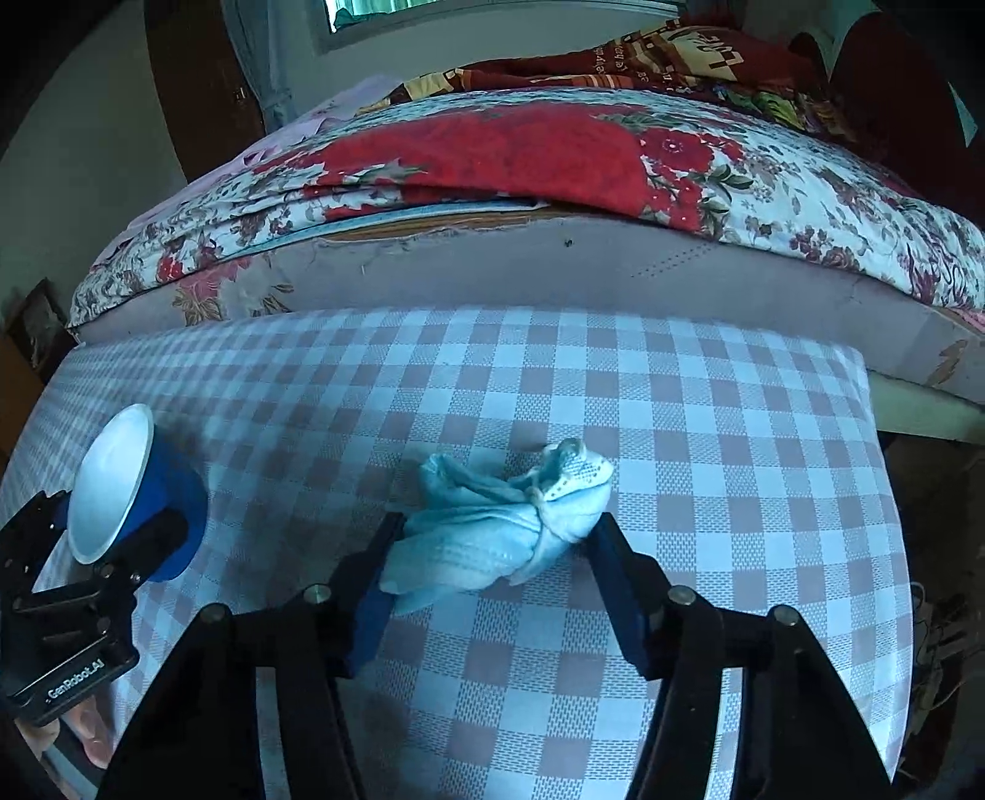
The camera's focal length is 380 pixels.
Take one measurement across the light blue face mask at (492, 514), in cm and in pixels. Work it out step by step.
True size ≈ 6.3 cm
Opposite edges: (404, 538), (611, 483)
Size in pixels = √((611 − 404)² + (538 − 483)²) = 214 px
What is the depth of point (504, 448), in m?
0.148
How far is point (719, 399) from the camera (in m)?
0.147
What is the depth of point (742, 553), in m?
0.108
